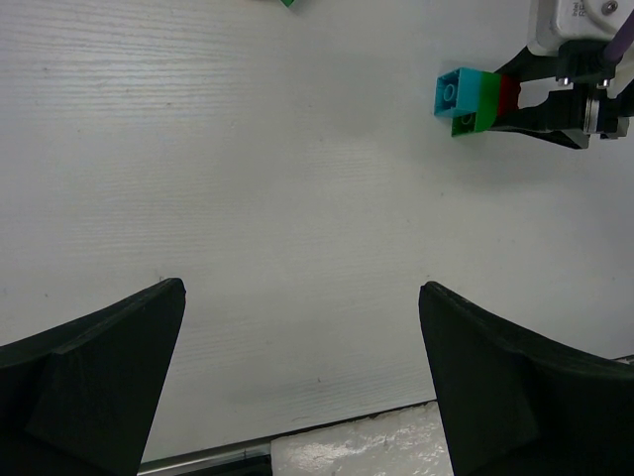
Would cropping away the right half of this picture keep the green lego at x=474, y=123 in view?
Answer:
No
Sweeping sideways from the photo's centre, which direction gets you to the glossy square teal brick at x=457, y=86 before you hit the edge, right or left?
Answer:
Right
